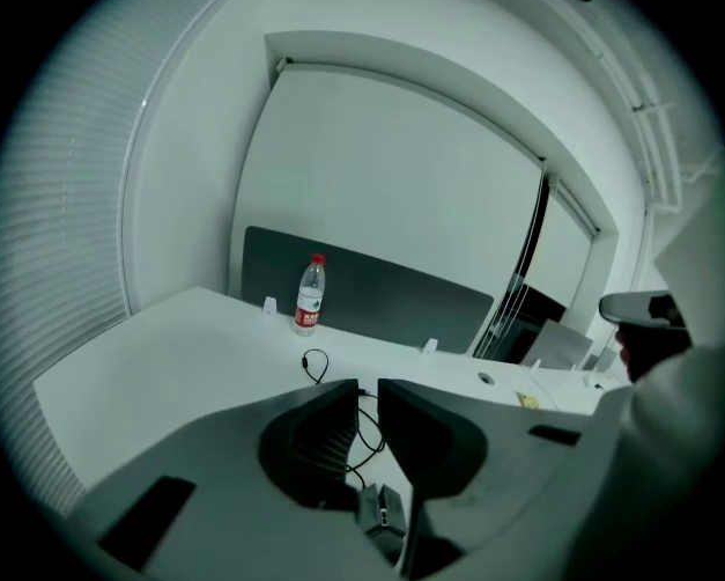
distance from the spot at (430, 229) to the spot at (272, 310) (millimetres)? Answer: Roughly 617 mm
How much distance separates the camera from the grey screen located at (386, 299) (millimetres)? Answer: Roughly 495 mm
